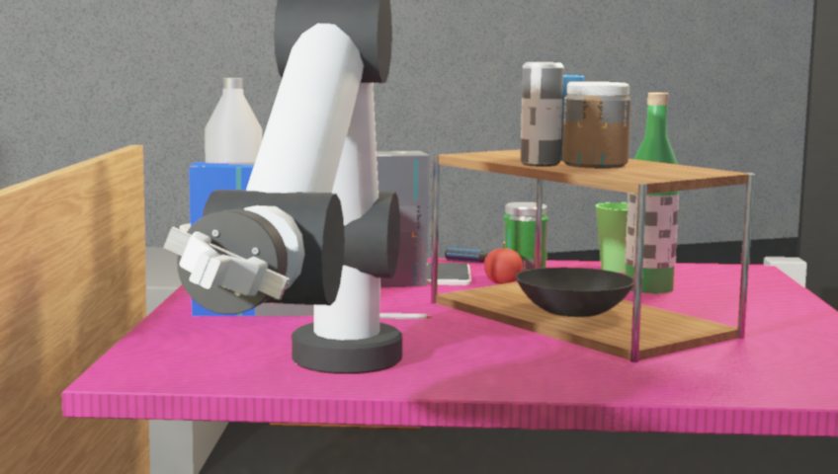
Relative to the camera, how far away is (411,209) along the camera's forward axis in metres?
1.845

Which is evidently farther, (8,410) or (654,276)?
(654,276)

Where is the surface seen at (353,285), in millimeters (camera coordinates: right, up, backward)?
(-75, -56, -1393)

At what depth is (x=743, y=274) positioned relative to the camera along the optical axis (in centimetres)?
156.4

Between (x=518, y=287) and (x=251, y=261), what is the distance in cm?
93.8

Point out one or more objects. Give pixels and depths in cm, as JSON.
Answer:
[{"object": "bottle", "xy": [656, 208], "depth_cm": 182.0}, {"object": "can", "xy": [542, 114], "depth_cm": 157.3}]

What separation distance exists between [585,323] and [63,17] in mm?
3672

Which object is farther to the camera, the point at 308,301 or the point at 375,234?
the point at 375,234

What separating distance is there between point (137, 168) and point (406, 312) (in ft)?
2.088

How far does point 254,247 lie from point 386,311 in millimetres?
775

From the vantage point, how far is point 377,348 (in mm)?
1388

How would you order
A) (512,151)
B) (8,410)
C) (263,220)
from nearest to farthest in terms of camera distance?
(263,220), (8,410), (512,151)

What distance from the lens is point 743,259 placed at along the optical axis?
1561mm

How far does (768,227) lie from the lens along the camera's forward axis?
625.9 centimetres

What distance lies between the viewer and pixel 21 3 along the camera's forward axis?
4.680m

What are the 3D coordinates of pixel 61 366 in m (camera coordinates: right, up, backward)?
(-0.498, -0.181, -1.691)

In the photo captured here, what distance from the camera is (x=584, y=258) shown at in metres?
5.639

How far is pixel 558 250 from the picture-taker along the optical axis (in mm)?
5793
